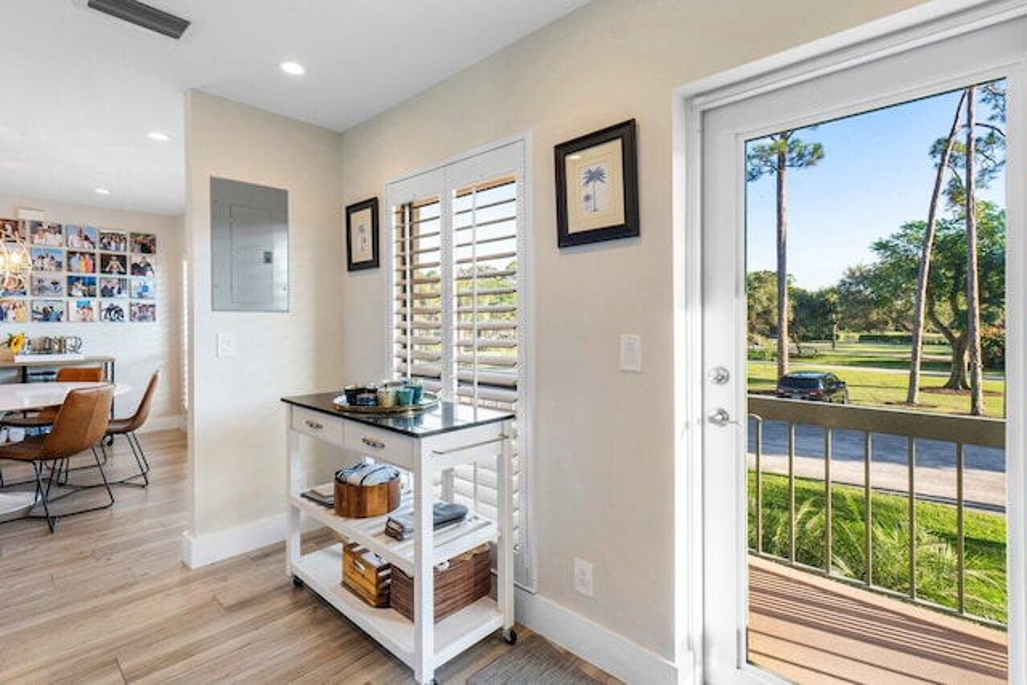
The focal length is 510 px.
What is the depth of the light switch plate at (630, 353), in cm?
176.4
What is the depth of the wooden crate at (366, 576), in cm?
207.4
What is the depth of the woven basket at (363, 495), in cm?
209.4
